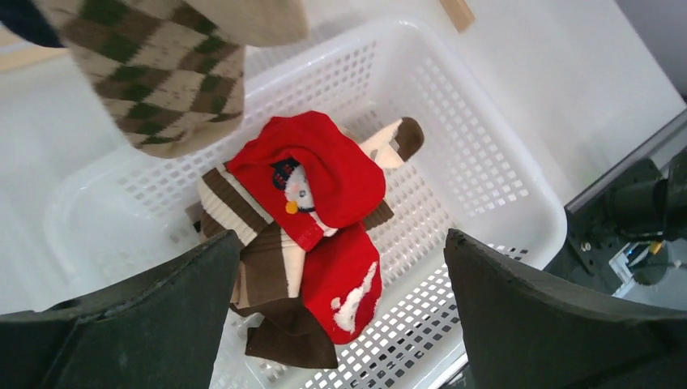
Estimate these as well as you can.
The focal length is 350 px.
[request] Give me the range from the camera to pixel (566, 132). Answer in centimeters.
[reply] 47.7 centimeters.
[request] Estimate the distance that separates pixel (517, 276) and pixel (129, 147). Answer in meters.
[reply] 0.253 meters.
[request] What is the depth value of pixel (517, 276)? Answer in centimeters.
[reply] 9.2 centimeters.
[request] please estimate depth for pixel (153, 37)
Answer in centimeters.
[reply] 14.3 centimeters.
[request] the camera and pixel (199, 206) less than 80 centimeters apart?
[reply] Yes.
